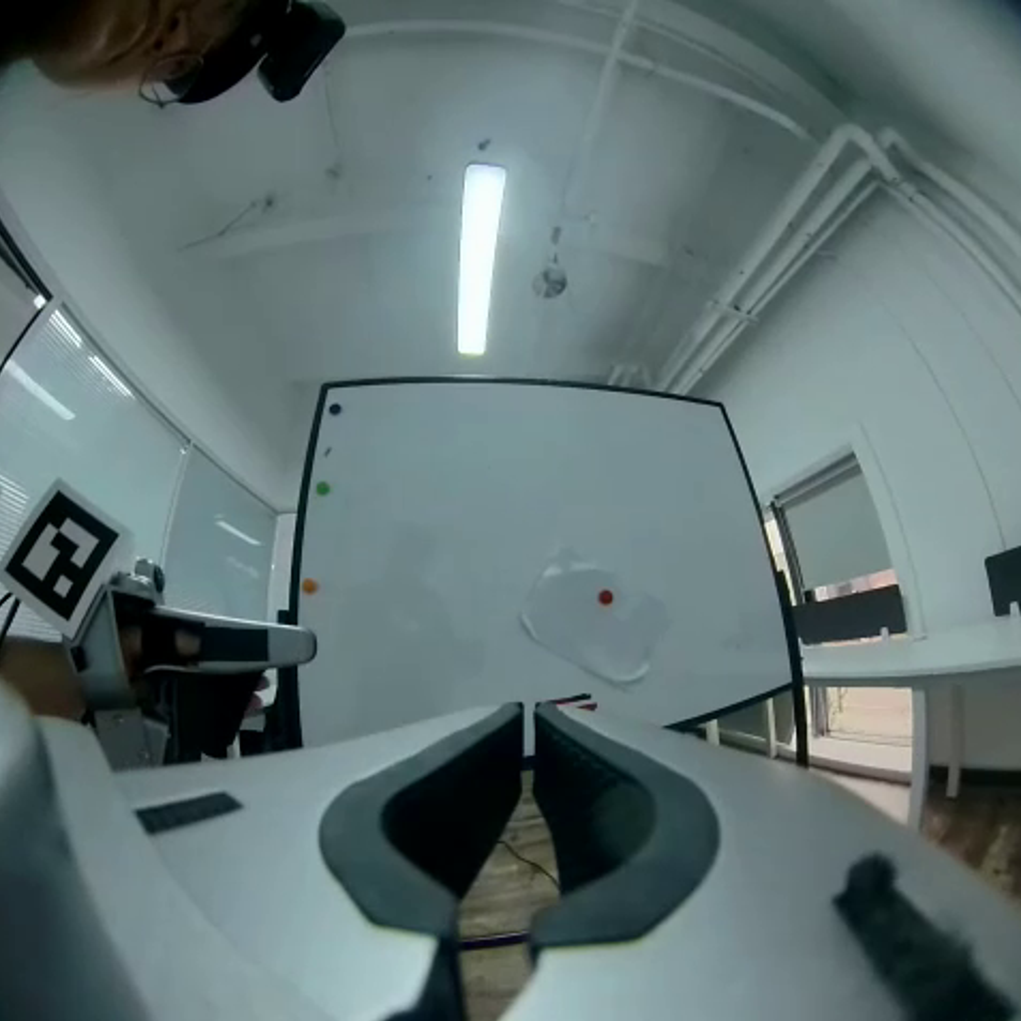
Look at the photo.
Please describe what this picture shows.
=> The picture shows a fisheye view over a gripper with dark fingers in a white room, facing a whiteboard with coloured round magnets, with another device bearing a black-and-white square marker at the left, a person's head partly visible at the upper left, and a white table at the right.
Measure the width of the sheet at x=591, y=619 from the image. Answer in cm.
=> 20.4
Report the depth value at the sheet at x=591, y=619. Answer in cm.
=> 65.0
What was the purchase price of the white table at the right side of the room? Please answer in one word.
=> Unknown
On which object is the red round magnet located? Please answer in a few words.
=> On the whiteboard.
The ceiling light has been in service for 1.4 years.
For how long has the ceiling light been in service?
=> The ceiling light has been in service for 1.4 years.
